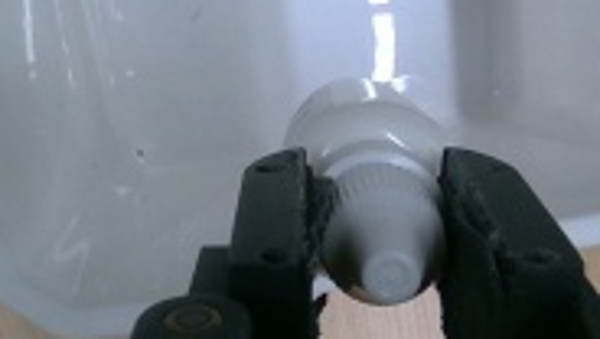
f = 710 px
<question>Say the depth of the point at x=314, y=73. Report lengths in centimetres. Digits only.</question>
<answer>27.2</answer>
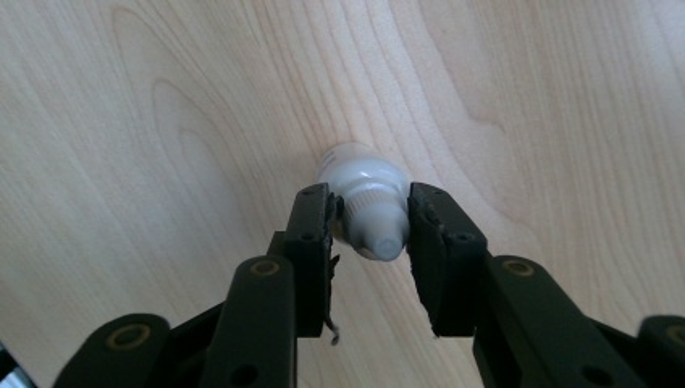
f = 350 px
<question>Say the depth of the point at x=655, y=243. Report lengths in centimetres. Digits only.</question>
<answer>18.0</answer>
